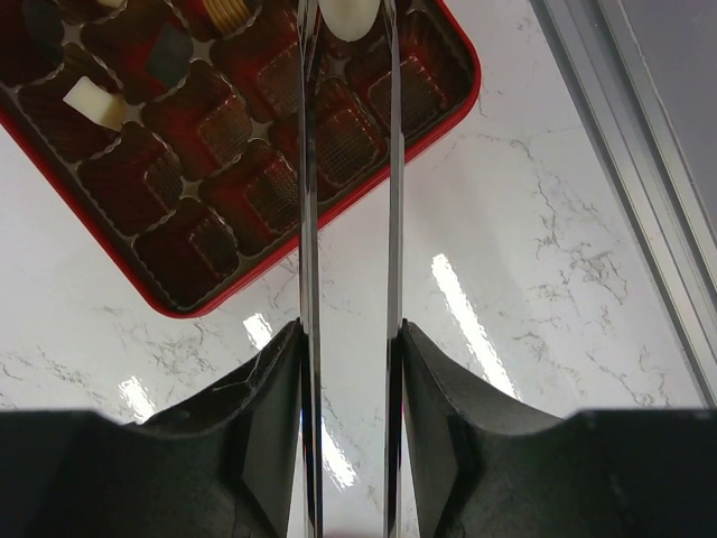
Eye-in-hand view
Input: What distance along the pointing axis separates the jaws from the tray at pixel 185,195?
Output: about 0.076m
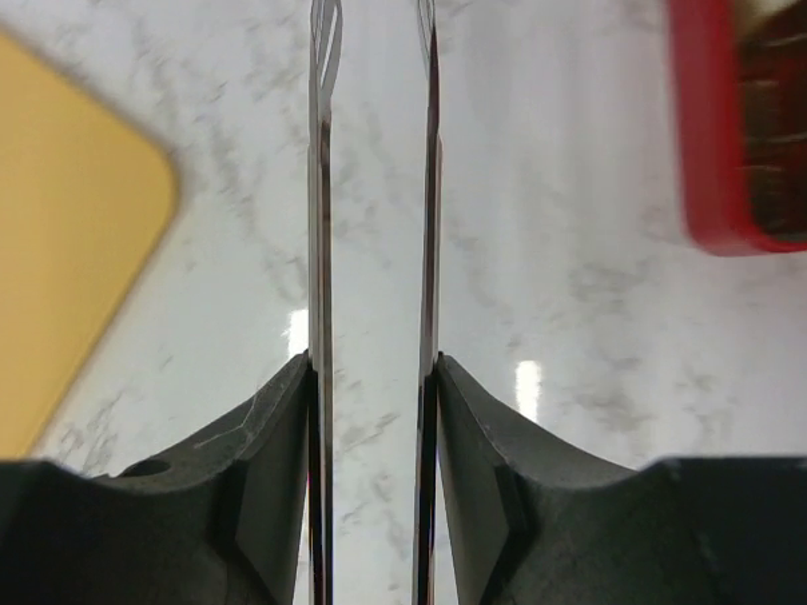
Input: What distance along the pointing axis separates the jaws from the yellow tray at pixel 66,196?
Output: about 0.194m
